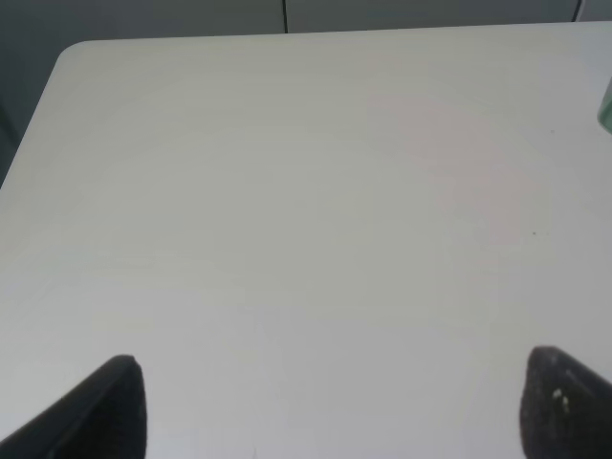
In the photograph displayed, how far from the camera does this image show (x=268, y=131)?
540 mm

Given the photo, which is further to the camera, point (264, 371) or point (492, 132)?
point (492, 132)

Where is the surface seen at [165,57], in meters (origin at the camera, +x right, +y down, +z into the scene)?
(-0.147, -0.178, 0.617)

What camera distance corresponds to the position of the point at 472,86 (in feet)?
1.889

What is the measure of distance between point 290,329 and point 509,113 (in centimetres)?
30.5

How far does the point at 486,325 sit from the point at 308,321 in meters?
0.122

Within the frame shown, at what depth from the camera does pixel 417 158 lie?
0.512 metres

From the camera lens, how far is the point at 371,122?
0.544m

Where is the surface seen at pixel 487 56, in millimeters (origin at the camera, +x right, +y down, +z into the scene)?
(188, -175, 606)

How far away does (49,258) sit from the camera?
0.449m

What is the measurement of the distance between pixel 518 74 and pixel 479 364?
0.331 m

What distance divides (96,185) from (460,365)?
32.8cm

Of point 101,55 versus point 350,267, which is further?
point 101,55

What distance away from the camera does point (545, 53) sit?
0.607 metres

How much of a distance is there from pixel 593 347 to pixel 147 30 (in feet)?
1.890

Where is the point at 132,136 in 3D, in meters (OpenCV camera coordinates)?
(-0.159, -0.083, 0.538)

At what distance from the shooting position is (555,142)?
52.1 cm

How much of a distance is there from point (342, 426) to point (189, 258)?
172mm

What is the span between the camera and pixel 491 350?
1.281 ft

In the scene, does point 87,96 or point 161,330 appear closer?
point 161,330

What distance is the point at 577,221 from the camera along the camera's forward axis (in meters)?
0.464
